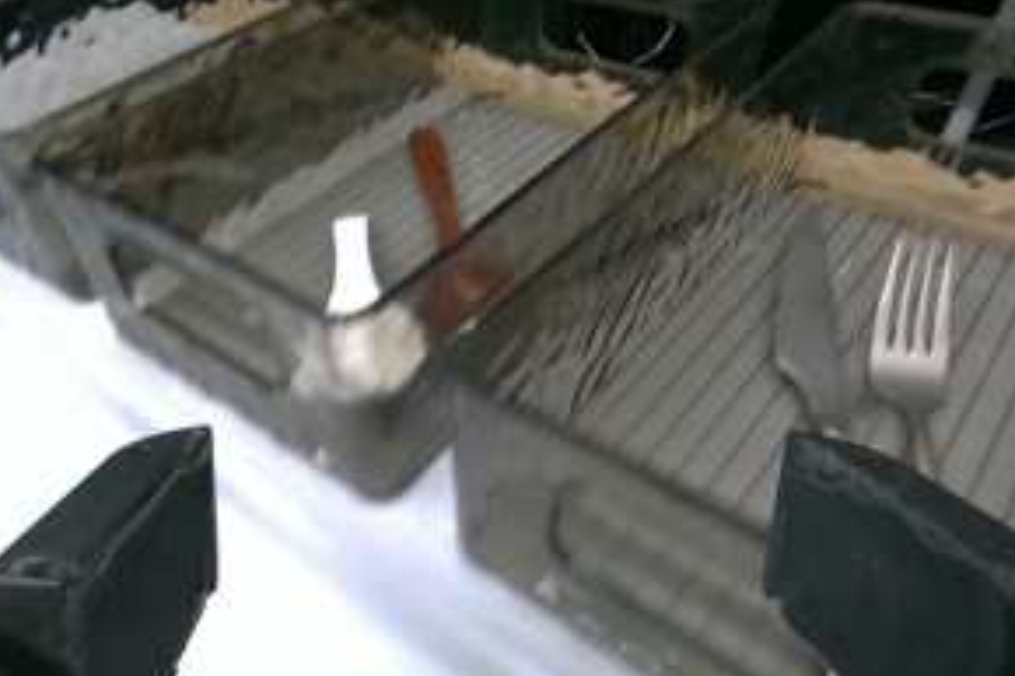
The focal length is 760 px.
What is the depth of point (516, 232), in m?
0.22
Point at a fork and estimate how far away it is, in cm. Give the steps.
Position in the image: (915, 338)
Endpoints: (869, 350), (946, 357)
Size in pixels = sqrt((946 - 869)^2 + (357 - 350)^2) = 77 px
Physical size ≈ 2.5 cm
Distance from the camera = focal length * physical size / size in pixels = 760 * 2.5 / 77 = 24.7 cm
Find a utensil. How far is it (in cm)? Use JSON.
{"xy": [470, 281], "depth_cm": 21.5}
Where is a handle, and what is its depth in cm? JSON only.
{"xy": [428, 152], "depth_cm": 37.9}
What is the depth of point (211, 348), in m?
0.25
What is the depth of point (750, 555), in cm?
14.0
